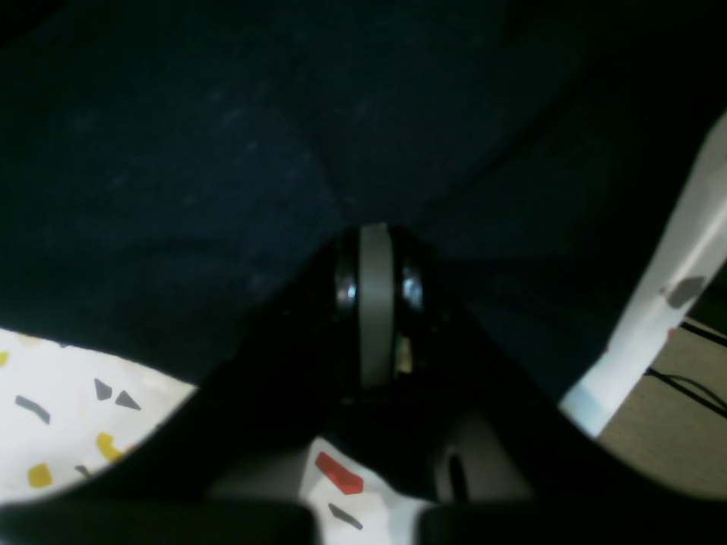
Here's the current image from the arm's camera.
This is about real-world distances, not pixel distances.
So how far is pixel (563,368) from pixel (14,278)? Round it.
I'd say 17 centimetres.
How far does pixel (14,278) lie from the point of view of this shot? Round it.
That's 13 centimetres.
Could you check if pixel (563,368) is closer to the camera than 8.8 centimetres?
nope
